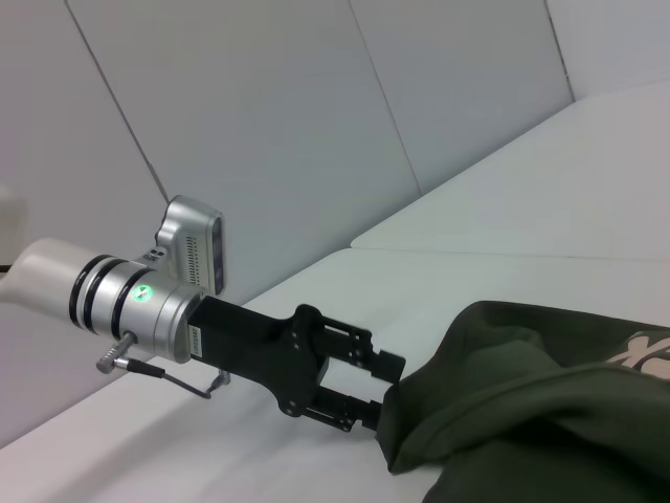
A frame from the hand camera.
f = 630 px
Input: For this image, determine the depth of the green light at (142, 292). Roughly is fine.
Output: From where the picture was taken, the green light at (142, 292) is about 0.44 meters away.
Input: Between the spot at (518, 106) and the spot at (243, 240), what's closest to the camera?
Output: Comparing the spot at (518, 106) and the spot at (243, 240), the smaller distance from the camera belongs to the spot at (243, 240).
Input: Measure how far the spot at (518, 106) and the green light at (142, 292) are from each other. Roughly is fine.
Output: The distance from the spot at (518, 106) to the green light at (142, 292) is 0.89 meters.
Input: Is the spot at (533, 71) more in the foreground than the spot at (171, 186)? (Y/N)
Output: N
